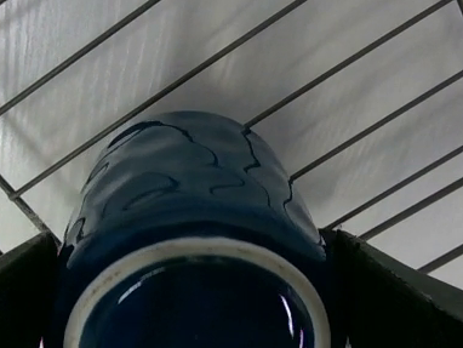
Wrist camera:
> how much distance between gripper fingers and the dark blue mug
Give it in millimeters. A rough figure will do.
37 mm.
